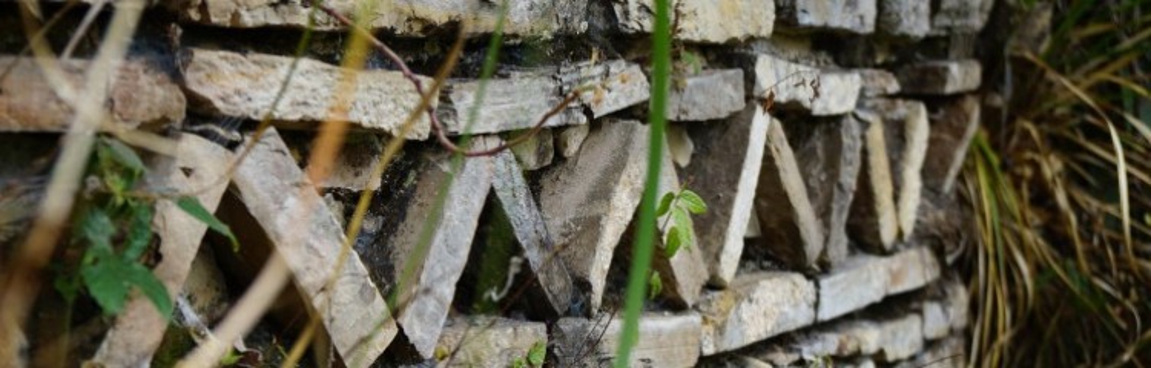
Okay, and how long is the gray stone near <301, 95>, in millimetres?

approximately 290 mm

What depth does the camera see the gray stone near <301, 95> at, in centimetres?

approximately 248.3 cm

